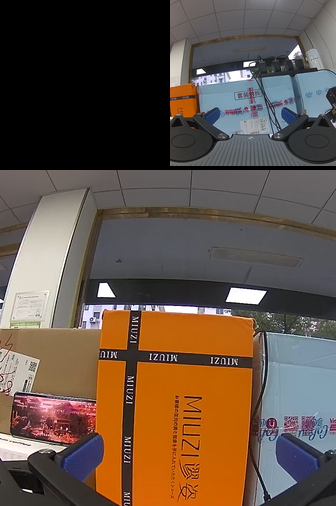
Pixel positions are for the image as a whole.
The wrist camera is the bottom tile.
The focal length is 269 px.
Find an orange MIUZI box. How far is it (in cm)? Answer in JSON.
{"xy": [181, 409], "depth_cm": 34.6}
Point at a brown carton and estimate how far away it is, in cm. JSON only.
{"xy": [20, 367], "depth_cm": 41.2}
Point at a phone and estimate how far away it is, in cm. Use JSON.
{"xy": [54, 419], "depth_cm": 38.5}
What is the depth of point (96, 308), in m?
3.642
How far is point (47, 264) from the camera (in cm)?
176.0
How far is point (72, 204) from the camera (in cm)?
184.4
